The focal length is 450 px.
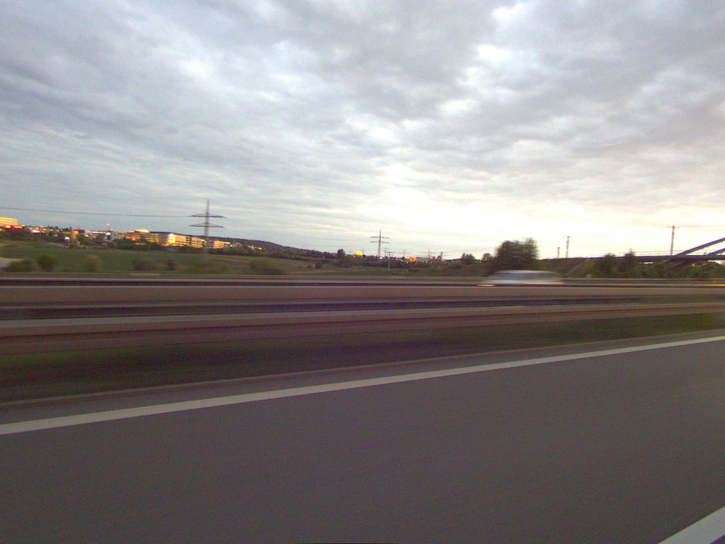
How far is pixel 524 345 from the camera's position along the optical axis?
360 inches

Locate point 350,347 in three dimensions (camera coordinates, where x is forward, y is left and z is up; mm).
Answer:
(7846, 216, -1281)

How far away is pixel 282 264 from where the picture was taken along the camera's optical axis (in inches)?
1892

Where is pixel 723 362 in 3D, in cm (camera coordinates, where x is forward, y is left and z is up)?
(833, -661, -160)

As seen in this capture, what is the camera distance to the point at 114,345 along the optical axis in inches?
213

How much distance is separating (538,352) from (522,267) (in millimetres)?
67726

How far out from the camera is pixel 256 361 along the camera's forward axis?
6.62m

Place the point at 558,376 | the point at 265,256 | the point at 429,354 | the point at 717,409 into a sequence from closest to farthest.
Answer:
the point at 717,409, the point at 558,376, the point at 429,354, the point at 265,256

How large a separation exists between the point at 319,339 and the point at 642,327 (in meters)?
10.2

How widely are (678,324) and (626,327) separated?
2821mm

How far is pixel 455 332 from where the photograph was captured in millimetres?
9161

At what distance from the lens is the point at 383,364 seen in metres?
7.09

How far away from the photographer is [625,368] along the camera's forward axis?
752 centimetres

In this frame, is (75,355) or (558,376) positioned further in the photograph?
(558,376)

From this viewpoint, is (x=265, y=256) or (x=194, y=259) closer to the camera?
(x=194, y=259)

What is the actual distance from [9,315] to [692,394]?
1032cm

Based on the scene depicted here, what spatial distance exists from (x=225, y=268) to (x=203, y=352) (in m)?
40.8

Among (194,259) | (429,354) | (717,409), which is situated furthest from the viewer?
(194,259)

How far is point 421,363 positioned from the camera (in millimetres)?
7420

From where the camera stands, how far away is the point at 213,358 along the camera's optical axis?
6.63 metres

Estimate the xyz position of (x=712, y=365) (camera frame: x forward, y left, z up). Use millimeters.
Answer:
(7927, -6102, -1569)

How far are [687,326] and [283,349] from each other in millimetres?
12914

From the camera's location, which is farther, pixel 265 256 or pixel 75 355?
pixel 265 256
